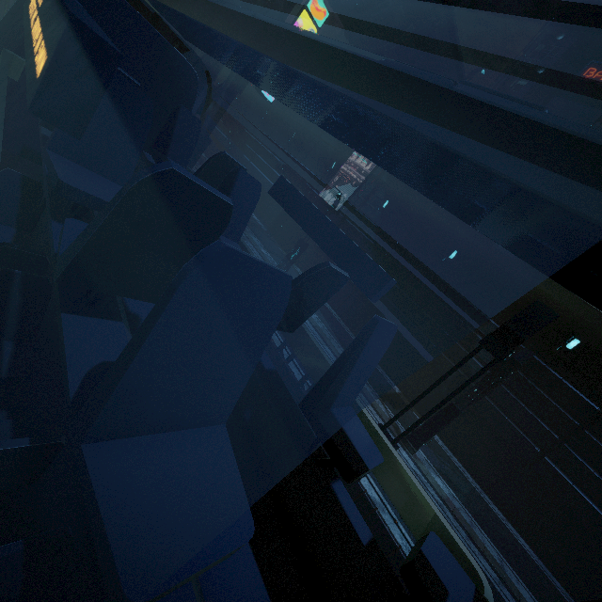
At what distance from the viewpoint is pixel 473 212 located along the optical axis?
1295mm

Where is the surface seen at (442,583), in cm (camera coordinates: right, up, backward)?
(67, -135, -143)

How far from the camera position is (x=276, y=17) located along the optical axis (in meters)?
8.88

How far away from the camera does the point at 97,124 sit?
6.89ft

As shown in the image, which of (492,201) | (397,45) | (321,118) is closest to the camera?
(492,201)

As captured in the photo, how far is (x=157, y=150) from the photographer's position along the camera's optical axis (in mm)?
4066

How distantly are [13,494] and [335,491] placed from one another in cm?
247

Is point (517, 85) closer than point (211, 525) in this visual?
No

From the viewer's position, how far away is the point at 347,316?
776 inches

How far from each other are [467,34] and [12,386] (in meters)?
50.6

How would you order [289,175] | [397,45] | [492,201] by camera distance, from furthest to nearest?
[289,175]
[397,45]
[492,201]

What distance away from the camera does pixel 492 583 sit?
8578mm

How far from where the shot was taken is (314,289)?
226 centimetres

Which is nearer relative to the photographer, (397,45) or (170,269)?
(170,269)

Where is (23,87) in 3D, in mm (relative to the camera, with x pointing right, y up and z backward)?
(-3681, 2822, -3986)

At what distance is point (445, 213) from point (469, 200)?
18.4m

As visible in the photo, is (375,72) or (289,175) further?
(289,175)

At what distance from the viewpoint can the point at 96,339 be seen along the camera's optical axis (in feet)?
5.06

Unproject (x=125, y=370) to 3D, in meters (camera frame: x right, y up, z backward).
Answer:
(-0.48, -0.19, -0.83)

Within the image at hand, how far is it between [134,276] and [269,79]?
1730 millimetres

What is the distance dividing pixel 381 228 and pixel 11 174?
18819 millimetres

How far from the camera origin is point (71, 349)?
4.60 ft

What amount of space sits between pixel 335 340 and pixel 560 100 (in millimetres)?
26939
